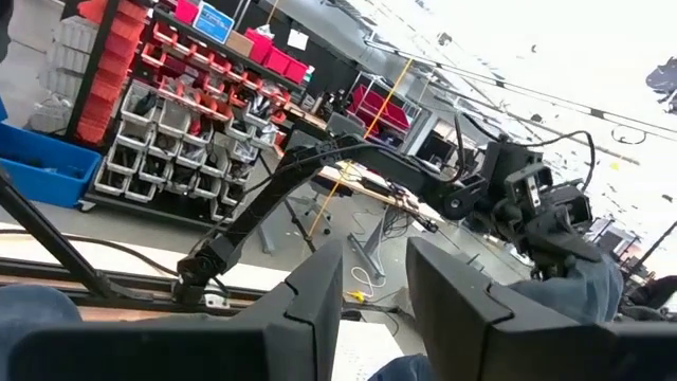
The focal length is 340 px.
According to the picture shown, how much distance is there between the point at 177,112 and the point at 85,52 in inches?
28.15

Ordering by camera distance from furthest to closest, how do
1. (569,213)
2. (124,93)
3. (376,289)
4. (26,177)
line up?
(376,289) → (124,93) → (26,177) → (569,213)

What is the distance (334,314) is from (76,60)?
2691mm

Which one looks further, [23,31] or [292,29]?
[292,29]

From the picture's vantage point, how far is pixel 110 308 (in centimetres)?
58.9

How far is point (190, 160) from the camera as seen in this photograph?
2.09m

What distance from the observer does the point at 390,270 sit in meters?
3.57

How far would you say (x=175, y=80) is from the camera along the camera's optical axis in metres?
2.00

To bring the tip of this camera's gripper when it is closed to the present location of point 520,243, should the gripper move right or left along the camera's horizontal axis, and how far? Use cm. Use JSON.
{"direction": "right", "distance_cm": 22.6}

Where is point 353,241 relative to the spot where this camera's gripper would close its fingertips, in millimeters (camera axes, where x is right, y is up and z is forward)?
(137, -504, 3541)

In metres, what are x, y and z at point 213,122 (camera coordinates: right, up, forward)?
(-0.788, 0.438, 2.117)

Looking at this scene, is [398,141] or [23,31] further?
[398,141]

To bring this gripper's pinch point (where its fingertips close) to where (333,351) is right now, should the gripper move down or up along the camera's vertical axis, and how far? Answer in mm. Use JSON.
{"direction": "down", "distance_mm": 20}

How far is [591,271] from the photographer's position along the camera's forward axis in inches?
14.40

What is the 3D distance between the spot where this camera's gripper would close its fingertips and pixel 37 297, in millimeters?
622

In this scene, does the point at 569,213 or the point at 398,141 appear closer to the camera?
the point at 569,213

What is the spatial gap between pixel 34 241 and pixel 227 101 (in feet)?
5.37

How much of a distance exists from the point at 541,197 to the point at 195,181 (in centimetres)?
214.2

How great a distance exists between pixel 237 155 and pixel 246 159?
0.251ft

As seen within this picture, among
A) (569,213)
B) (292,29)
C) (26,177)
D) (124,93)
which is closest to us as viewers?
(569,213)

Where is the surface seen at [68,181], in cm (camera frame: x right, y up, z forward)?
(-147.1, 6.1, 182.8)

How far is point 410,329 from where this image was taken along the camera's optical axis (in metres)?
2.75

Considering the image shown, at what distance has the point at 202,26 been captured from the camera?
1854mm

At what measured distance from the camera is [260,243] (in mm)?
2705

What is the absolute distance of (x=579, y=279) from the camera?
370 millimetres

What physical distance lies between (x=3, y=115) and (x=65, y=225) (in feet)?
2.46

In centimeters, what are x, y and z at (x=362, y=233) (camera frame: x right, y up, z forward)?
(25.7, -46.6, 394.0)
